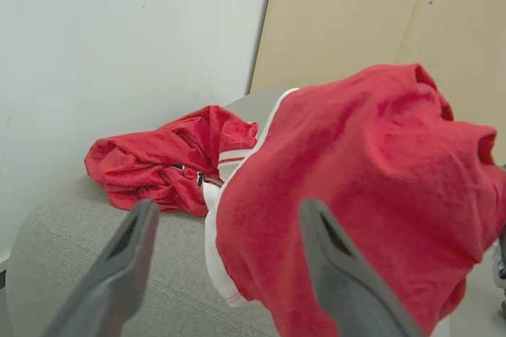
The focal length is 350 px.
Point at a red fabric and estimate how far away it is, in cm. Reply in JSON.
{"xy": [368, 149], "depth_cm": 15.7}
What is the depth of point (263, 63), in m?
1.59
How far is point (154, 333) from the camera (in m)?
0.37
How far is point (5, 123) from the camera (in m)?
0.61
